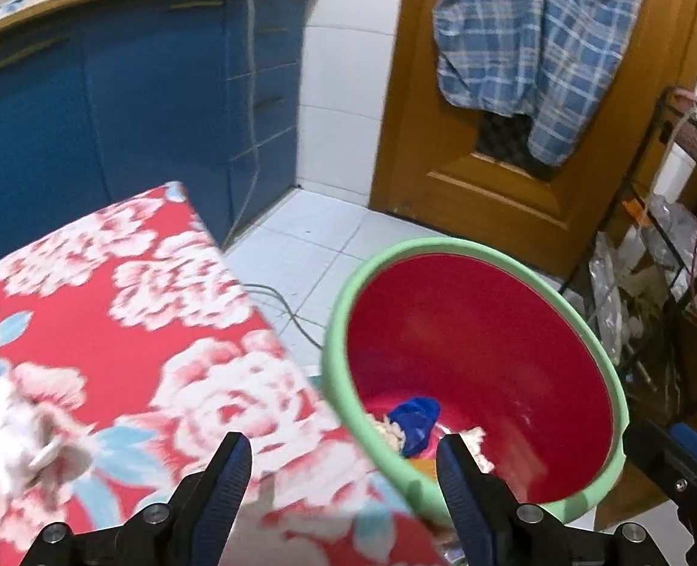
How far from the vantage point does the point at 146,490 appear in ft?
0.45

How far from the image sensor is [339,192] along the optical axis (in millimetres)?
1375

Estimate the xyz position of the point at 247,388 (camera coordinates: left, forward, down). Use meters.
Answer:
(0.054, 0.187, 0.055)

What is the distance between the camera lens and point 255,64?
2.871 ft

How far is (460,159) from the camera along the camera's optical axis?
109.8 centimetres

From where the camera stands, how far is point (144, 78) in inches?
22.63

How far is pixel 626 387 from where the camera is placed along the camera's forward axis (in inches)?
20.60

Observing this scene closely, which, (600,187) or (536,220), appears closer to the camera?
(600,187)

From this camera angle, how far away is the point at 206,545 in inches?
2.55

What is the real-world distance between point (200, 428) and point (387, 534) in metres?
0.10

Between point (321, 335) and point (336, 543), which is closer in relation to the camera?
point (336, 543)

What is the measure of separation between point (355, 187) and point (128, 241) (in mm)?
1139

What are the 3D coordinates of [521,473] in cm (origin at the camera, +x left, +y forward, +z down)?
(-19.3, 33.6, 20.2)

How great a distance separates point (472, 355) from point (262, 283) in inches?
29.36

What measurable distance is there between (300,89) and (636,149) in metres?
1.07

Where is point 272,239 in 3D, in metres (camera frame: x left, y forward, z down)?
(0.242, 1.177, -0.142)

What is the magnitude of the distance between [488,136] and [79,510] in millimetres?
1190

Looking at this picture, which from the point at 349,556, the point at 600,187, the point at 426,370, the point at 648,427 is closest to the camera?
the point at 648,427

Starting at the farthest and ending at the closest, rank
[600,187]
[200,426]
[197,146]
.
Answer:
[600,187], [197,146], [200,426]

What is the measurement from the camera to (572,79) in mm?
723

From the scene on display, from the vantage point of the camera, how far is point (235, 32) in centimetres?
74.0

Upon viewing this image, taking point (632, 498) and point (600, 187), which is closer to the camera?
point (632, 498)

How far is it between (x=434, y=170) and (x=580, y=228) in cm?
51.7
